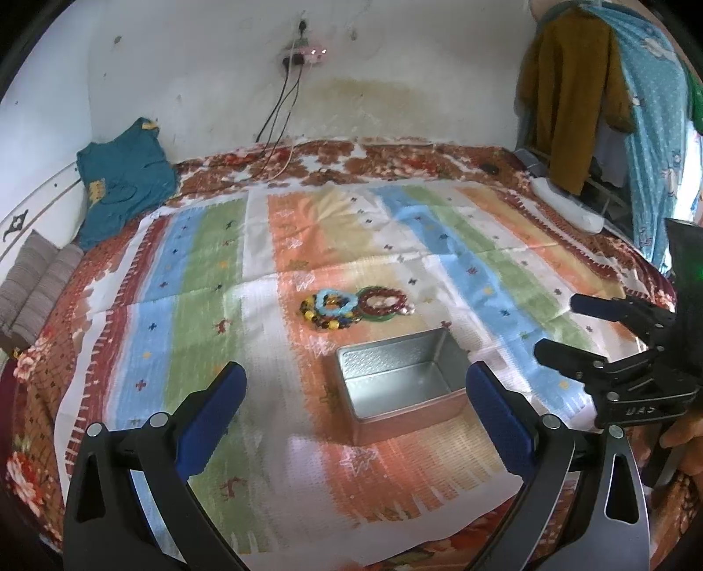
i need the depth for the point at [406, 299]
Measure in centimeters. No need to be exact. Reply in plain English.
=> The point at [406, 299] sits about 45 centimetres away.
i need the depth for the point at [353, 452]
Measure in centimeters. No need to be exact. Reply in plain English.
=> The point at [353, 452] sits about 25 centimetres away.
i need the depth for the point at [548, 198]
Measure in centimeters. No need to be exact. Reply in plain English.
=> The point at [548, 198] sits about 91 centimetres away.
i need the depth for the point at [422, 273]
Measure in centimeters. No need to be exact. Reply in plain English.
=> The point at [422, 273] sits about 49 centimetres away.
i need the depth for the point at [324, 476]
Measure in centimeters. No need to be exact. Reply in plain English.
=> The point at [324, 476] sits about 22 centimetres away.
